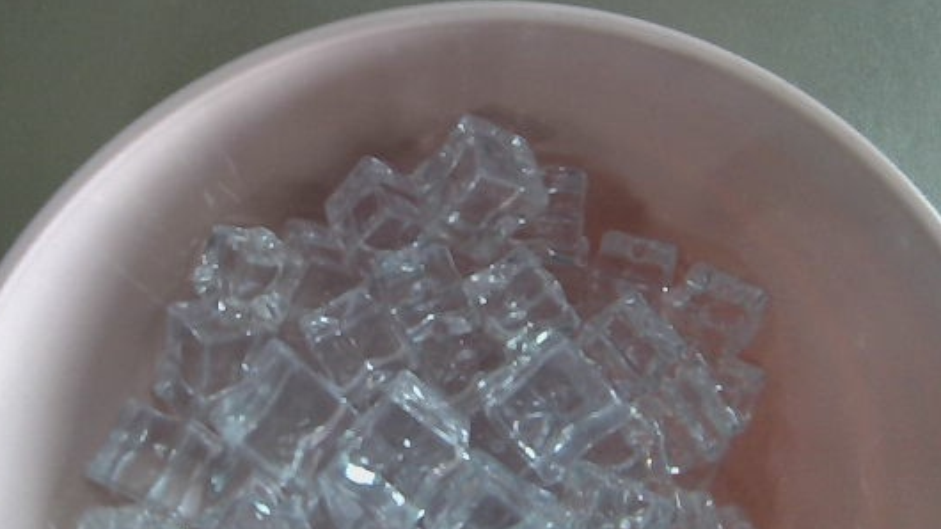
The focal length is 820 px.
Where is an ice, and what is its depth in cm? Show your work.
Pixel: (281, 409)
Edge pixels: (245, 449), (314, 373)
Apparent span = sqrt((314 - 245)^2 + (449 - 373)^2) = 103 px
Real span: about 2.3 cm
Distance from the camera = focal length * real span / apparent span = 820 * 2.3 / 103 = 18.3 cm
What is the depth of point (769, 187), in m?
0.168
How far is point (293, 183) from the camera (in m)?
0.197
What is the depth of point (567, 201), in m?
0.197
